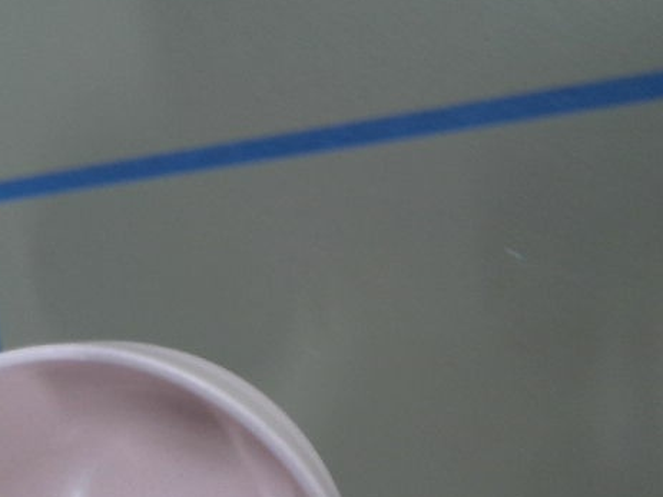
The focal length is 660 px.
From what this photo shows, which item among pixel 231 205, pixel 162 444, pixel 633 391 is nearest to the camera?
pixel 162 444

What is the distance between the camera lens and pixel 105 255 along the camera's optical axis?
298 mm

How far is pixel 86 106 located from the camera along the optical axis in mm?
296

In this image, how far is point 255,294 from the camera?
0.28 meters

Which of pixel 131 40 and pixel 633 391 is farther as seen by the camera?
pixel 131 40

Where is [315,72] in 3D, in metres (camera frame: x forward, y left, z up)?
(0.273, 0.007, 0.073)

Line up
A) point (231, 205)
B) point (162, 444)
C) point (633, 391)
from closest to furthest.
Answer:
point (162, 444) → point (633, 391) → point (231, 205)

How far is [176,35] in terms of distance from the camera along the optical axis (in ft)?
0.93

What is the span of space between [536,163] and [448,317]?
2.70 inches

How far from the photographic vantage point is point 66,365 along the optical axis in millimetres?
184

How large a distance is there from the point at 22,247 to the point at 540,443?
0.24 m

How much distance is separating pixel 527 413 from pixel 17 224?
0.24m

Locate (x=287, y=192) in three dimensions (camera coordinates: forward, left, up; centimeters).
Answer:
(27.9, 1.9, 2.4)

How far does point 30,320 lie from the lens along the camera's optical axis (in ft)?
1.01

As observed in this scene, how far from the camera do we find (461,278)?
0.872ft

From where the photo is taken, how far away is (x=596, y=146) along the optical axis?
0.25 metres

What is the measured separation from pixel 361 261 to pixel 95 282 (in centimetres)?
12.4

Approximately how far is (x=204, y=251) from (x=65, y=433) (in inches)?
4.37

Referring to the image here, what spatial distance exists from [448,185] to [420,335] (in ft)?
0.20

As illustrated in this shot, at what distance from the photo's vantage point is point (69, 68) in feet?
0.97

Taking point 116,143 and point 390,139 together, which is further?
point 116,143

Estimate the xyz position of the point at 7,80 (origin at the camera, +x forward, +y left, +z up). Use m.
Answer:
(0.304, 0.153, 0.079)

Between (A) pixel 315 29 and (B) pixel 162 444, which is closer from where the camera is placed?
(B) pixel 162 444
